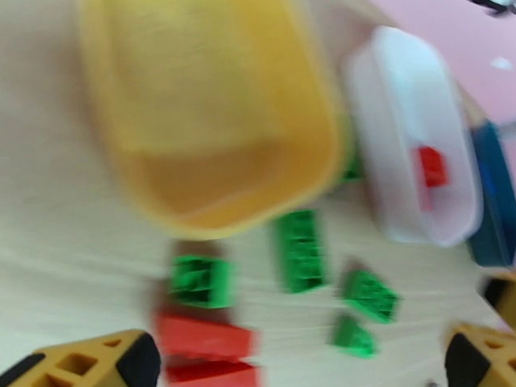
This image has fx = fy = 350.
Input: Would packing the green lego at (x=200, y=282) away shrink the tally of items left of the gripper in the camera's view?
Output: Yes.
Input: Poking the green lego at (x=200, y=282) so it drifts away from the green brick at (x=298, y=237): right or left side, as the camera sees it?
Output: Right.
